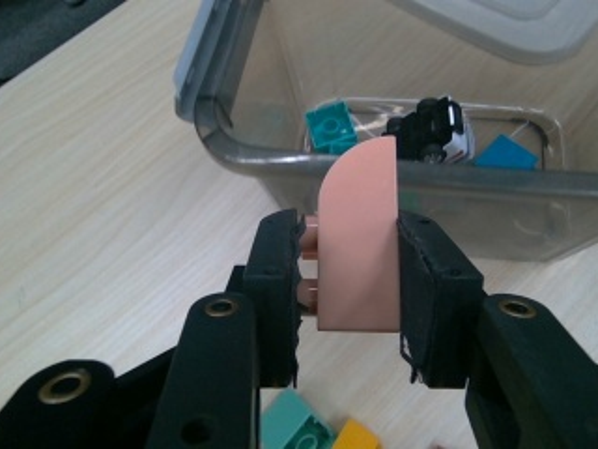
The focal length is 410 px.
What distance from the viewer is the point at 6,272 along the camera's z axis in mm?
322

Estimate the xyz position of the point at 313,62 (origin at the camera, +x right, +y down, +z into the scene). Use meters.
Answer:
(0.013, -0.144, 0.360)

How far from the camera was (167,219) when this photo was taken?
0.318 meters

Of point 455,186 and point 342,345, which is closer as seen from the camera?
point 455,186

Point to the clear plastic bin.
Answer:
(438, 184)

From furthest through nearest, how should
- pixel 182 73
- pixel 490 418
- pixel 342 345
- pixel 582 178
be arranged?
pixel 342 345 > pixel 182 73 > pixel 582 178 > pixel 490 418

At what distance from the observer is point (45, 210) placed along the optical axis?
1.117 feet

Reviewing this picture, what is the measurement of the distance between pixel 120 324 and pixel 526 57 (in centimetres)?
37.7

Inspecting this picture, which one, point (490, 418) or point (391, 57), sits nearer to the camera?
point (490, 418)

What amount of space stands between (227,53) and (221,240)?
140 millimetres

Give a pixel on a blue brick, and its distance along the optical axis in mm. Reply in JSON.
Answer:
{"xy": [503, 152], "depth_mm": 261}

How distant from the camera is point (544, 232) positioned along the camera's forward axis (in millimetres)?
208

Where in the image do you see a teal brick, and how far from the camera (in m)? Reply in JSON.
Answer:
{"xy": [329, 122], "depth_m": 0.303}

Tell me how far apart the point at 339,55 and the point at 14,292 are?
0.328 metres

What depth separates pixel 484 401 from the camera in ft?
0.229

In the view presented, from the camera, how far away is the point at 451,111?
0.251 m

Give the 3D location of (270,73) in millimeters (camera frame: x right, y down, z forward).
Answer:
(-18, -95, 256)

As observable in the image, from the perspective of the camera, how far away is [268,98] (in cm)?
25.7

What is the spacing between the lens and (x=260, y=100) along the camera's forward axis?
0.804ft
